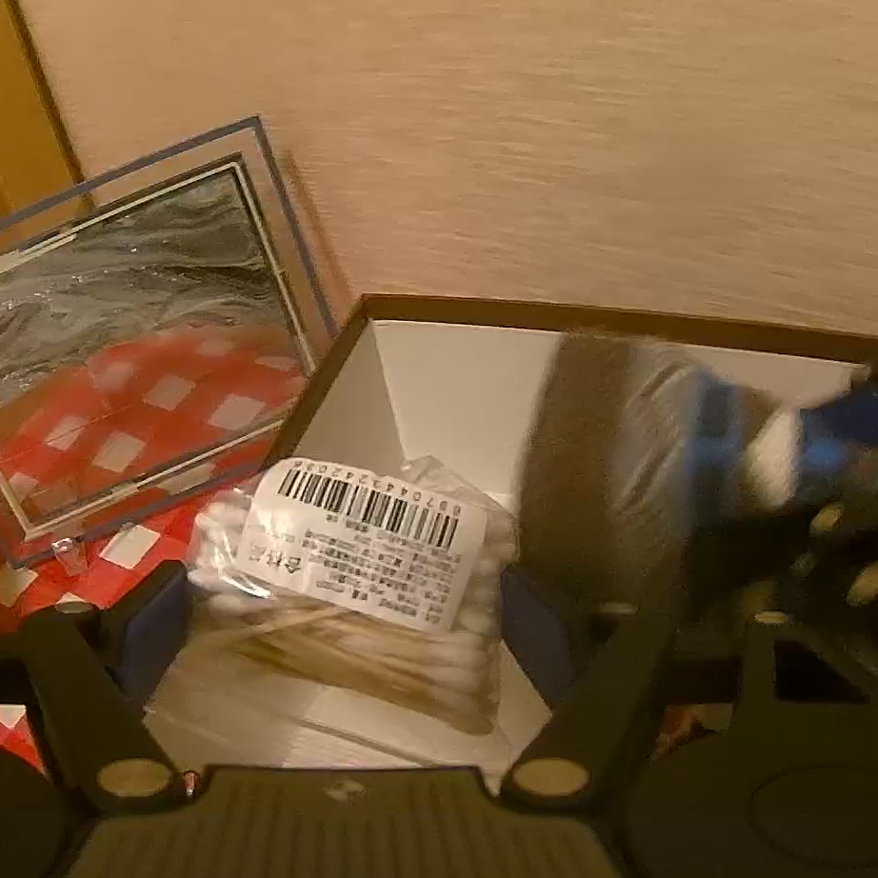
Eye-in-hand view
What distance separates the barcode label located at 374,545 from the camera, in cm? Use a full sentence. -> Relative to the camera, the barcode label located at 374,545 sits at a depth of 13.6 centimeters.
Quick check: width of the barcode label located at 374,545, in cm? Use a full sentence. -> The barcode label located at 374,545 has a width of 2.7 centimeters.
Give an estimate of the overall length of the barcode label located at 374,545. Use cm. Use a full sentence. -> At its longest, the barcode label located at 374,545 measures roughly 4.6 centimeters.
